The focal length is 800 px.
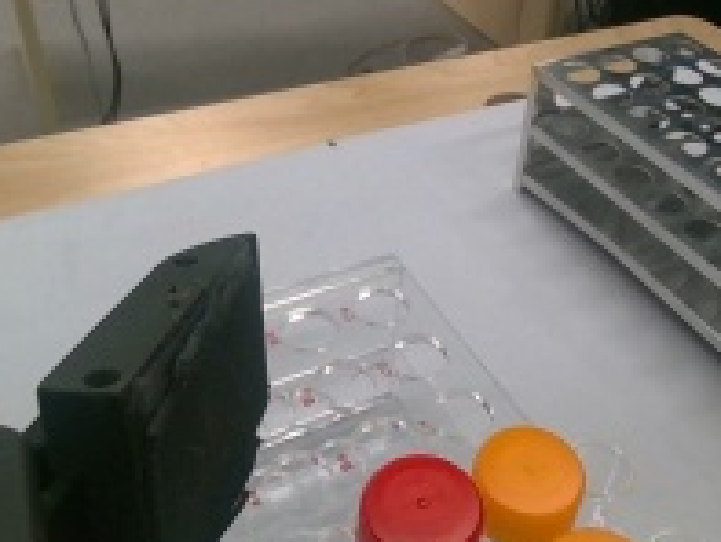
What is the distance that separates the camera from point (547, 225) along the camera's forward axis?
0.399 metres

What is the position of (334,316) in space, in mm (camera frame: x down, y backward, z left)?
(14, -245, 7)

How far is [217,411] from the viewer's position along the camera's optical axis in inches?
3.36

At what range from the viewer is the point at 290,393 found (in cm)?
22.2

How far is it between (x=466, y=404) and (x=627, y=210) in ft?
0.552

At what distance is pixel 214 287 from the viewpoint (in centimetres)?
8.9

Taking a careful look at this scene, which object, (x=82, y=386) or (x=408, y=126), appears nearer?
(x=82, y=386)

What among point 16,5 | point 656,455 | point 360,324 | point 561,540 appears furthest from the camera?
point 16,5

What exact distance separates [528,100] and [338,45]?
1857 mm

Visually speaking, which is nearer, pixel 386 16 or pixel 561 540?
pixel 561 540

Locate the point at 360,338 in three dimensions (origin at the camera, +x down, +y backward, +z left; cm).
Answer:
(2.0, -23.9, -0.1)

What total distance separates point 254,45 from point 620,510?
6.640 ft

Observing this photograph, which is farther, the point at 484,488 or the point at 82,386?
the point at 484,488

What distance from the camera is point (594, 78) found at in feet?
1.208

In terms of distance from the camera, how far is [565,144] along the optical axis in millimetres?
378

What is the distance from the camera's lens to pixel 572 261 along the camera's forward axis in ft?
1.236

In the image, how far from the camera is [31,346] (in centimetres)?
33.0

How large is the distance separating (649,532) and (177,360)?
9.31 inches

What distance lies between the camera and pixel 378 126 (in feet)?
1.671

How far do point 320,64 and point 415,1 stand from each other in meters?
0.528

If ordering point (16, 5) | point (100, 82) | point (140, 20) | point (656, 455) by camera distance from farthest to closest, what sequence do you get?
point (140, 20), point (100, 82), point (16, 5), point (656, 455)

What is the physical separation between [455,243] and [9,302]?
0.649 feet

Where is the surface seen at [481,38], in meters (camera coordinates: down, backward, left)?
(-0.642, -2.175, -0.338)
